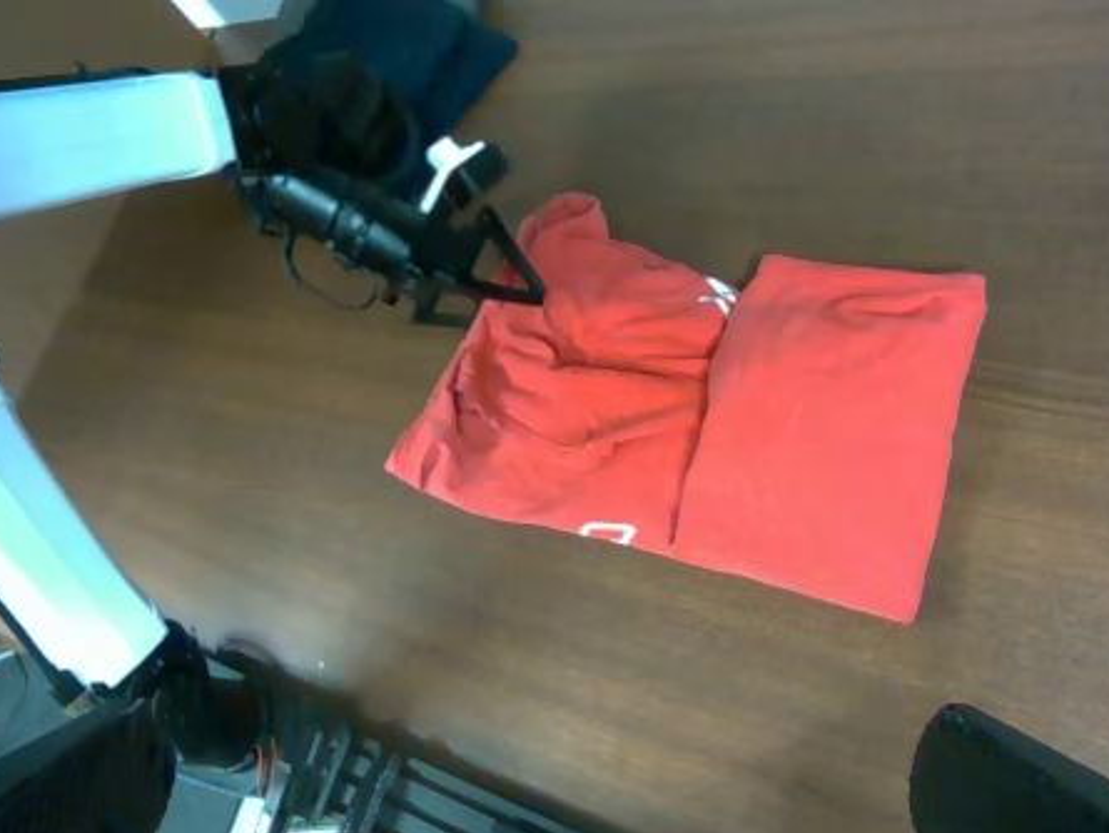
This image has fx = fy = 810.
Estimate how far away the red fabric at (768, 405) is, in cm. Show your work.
Physical span ≈ 35.8 cm
Endpoints: (472, 331), (951, 451)
Span in pixels = √((951 − 472)² + (451 − 331)²) = 494 px
Depth = focal length × physical span / span in pixels = 810 × 35.8 / 494 = 58.7 cm
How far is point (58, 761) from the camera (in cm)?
7.5
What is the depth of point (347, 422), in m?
0.720
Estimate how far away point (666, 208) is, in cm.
66.4
